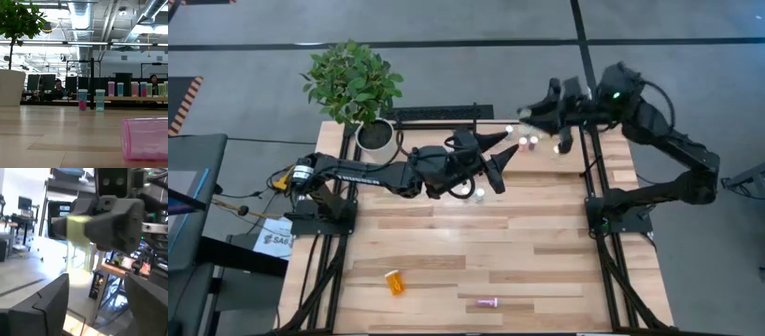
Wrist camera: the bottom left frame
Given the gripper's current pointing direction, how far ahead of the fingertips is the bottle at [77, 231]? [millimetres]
Close to 27 mm.
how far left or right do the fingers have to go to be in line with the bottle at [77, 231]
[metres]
Looks like 0.014 m left.
